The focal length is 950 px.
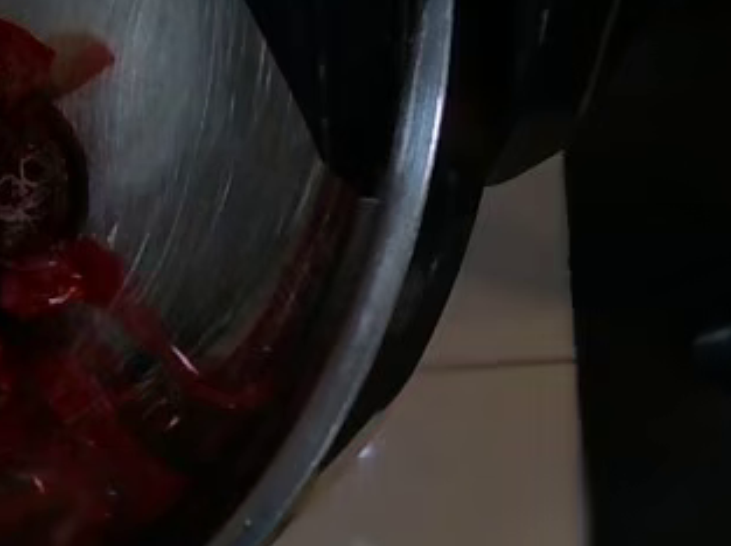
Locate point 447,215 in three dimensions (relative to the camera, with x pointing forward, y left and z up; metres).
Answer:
(0.086, -0.007, 0.005)

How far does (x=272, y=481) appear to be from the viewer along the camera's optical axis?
9.9cm

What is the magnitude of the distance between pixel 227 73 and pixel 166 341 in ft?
0.126

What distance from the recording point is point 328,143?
0.082 metres

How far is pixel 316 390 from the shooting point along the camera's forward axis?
0.316ft

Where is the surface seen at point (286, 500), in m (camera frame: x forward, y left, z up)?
(0.100, 0.008, -0.024)

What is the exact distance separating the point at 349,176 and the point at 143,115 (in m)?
0.065

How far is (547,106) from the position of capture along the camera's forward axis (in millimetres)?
82

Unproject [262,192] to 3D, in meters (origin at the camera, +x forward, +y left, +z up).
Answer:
(0.126, 0.014, 0.011)

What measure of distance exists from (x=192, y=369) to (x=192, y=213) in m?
0.022

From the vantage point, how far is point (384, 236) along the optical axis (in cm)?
8.6

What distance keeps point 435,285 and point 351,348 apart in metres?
0.010

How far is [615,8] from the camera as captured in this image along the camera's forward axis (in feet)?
0.245

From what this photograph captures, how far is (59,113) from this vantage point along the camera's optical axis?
0.476 ft

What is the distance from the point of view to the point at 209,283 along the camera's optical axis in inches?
5.06

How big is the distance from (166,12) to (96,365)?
2.08 inches

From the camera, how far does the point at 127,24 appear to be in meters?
0.138
